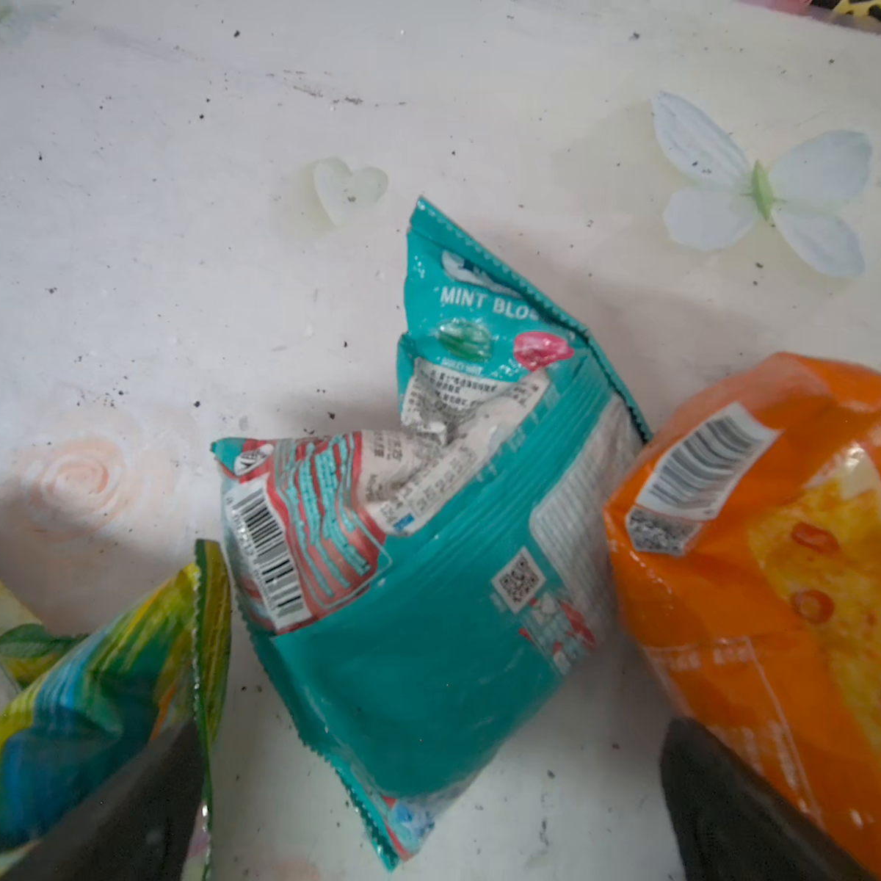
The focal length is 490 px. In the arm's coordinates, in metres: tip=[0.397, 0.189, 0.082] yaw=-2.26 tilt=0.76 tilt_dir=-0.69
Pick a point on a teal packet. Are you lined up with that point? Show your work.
Teal packet: at (429, 578)
Where the gripper would land if lowered straight down: (427, 720)
Error right in the picture ~ 0.000 m
Error up in the picture ~ 0.031 m
Picture right, in the arm's axes = (cos(yaw), sin(yaw)) = (cos(-2.26), sin(-2.26)) = (-0.636, -0.772)
Picture up, in the arm's axes = (-sin(yaw), cos(yaw)) = (0.772, -0.636)
Move = error right * picture right + error up * picture up = 0.000 * (-0.636, -0.772) + 0.031 * (0.772, -0.636) = (0.024, -0.020) m
New position = tip + move = (0.397, 0.189) + (0.024, -0.020) = (0.421, 0.169) m
Length of the move = sqrt(0.024**2 + (-0.020)**2) = 0.031 m
Lined up (within 0.02 m)? 0.031 >= 0.02, so no
